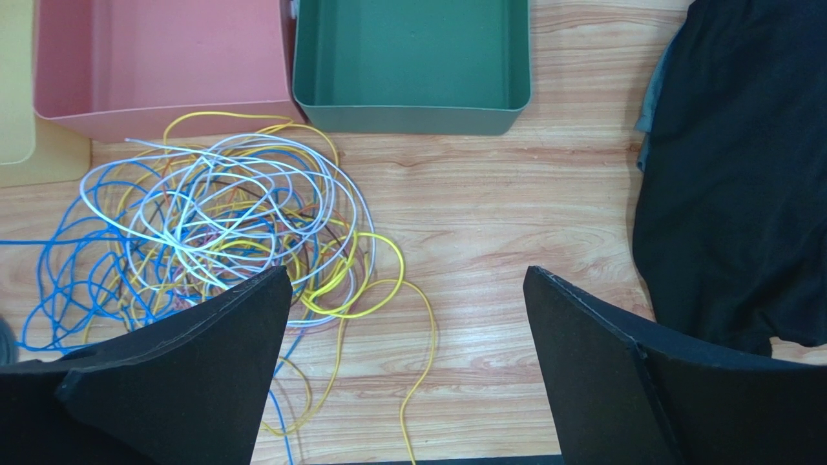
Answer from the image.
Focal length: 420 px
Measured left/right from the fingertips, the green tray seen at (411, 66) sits 0.3cm right.
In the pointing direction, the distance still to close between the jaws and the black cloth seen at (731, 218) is 13.4cm.
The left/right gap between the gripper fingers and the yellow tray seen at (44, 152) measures 28.3cm left.
